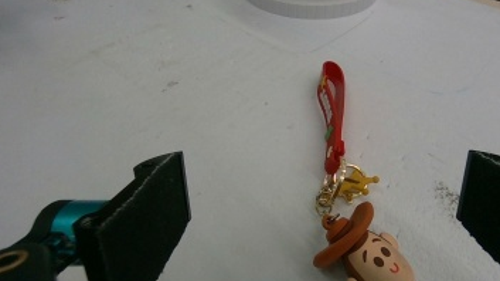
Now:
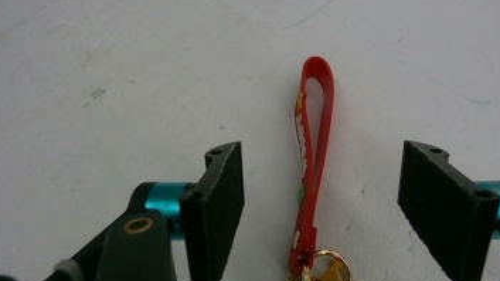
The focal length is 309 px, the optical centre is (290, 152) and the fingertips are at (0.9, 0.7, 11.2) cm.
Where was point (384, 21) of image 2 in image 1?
[370, 51]
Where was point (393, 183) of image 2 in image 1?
[387, 134]
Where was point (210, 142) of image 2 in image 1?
[258, 111]
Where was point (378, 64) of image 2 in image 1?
[369, 72]
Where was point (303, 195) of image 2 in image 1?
[332, 130]
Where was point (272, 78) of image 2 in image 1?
[299, 78]
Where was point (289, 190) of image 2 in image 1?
[318, 136]
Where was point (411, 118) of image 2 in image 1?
[394, 101]
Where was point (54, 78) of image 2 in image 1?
[138, 76]
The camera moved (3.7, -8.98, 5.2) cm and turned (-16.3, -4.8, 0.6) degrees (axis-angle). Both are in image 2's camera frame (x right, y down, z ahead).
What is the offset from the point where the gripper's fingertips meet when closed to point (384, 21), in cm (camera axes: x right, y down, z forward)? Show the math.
Same point in image 1: (370, 51)
Lens distortion: small
Corrected for the turn = (370, 51) rotated by (16.3, 4.8, -0.6) degrees = (412, -66)
Parallax in y = -66 - 21 = -87 px
Pixels from centre = -66 - 152 = -218 px
Depth = (focal length * move down - pixels from centre * move ahead) / parallax = (309 * (-8.98) - (-218) * 5.2) / (-87) = (-2774.82 - (-1133.6)) / (-87) = -1641.22 / (-87) = 18.9 cm
Right of the camera = (x - centre x) * depth / focal length = (384 - 290) * 18.9 / 309 = 5.7 cm
Down from the camera = (y - centre y) * depth / focal length = (21 - 152) * 18.9 / 309 = -8.0 cm
From the fingertips = (right, down, depth) - fingertips = (5.7, -8.0, 18.9) - (0.9, 0.7, 11.2) = (4.8, -8.7, 7.7) cm
Between the fingers? no
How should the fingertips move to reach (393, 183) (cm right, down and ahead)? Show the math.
Same point in image 1: (387, 134)
Lens distortion: small
Corrected for the turn = (387, 134) rotated by (16.3, 4.8, -0.6) degrees = (423, 38)
Parallax in y = 38 - 183 = -145 px
Pixels from centre = 38 - 152 = -114 px
Depth = (focal length * move down - pixels from centre * move ahead) / parallax = (309 * (-8.98) - (-114) * 5.2) / (-145) = (-2774.82 - (-592.8)) / (-145) = -2182.02 / (-145) = 15.0 cm
Right of the camera = (x - centre x) * depth / focal length = (393 - 290) * 15.0 / 309 = 5.0 cm
Down from the camera = (y - centre y) * depth / focal length = (183 - 152) * 15.0 / 309 = 1.5 cm
From the fingertips = (right, down, depth) - fingertips = (5.0, 1.5, 15.0) - (0.9, 0.7, 11.2) = (4.1, 0.8, 3.8) cm
Between the fingers? no
